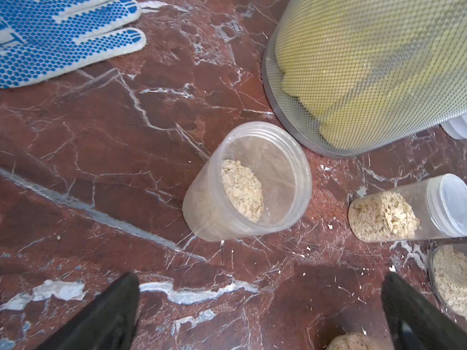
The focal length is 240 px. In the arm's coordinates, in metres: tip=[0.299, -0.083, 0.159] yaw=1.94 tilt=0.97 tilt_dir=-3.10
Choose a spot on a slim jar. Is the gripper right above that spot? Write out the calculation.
Slim jar: pixel (258, 144)
Where the gripper would land: (193, 276)
Error right in the image ≈ 0.012 m
Error up in the image ≈ 0.076 m
Image right, in the arm's axes = (cos(yaw), sin(yaw)) = (cos(1.94), sin(1.94)) = (-0.361, 0.933)
Image up, in the arm's axes = (-sin(yaw), cos(yaw)) = (-0.933, -0.361)
Move = error right × image right + error up × image up = 0.012 × (-0.361, 0.933) + 0.076 × (-0.933, -0.361) = (-0.075, -0.016) m
Goal = tip + move = (0.299, -0.083) + (-0.075, -0.016) = (0.224, -0.099) m
Distance to move = √((-0.075)² + (-0.016)²) = 0.077 m
Lined up (within 0.02 m)? 0.077 ≥ 0.02, so no
